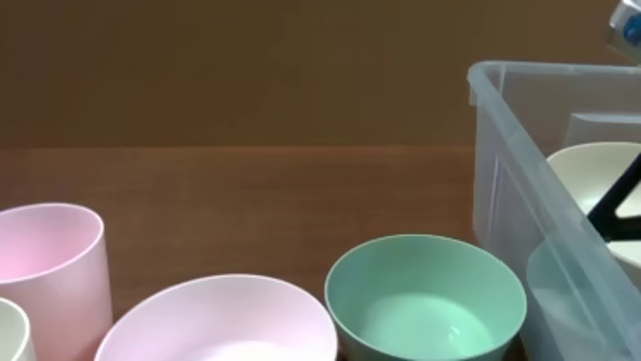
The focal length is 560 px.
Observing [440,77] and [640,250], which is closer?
[640,250]

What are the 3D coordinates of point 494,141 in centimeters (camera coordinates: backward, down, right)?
(-34.2, -2.5, 11.0)

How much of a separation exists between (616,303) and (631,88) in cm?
31.3

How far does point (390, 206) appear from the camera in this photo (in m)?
0.50

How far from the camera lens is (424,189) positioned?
530mm

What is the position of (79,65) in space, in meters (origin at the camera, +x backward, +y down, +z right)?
(-0.584, -0.111, -0.233)

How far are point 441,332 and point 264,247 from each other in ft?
0.54

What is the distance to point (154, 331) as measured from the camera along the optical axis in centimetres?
31.8

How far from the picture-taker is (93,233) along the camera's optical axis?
32.8cm

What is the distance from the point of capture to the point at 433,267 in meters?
0.37

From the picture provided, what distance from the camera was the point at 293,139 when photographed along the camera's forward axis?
622mm

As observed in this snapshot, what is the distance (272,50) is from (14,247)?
1.047 ft

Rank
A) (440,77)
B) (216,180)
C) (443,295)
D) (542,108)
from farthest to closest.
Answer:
(440,77) > (216,180) > (542,108) > (443,295)

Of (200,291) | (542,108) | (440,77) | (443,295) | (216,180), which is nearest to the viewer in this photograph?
(200,291)

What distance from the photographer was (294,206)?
0.50m

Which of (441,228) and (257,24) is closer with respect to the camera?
(441,228)

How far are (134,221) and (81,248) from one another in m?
0.15

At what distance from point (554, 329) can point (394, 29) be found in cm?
38.0

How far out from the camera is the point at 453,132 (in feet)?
2.04

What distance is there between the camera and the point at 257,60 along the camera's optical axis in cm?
58.2

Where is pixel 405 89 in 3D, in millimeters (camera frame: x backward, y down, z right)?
(-597, -97, 93)

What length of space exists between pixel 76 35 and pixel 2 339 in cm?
38.3

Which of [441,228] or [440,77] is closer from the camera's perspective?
[441,228]
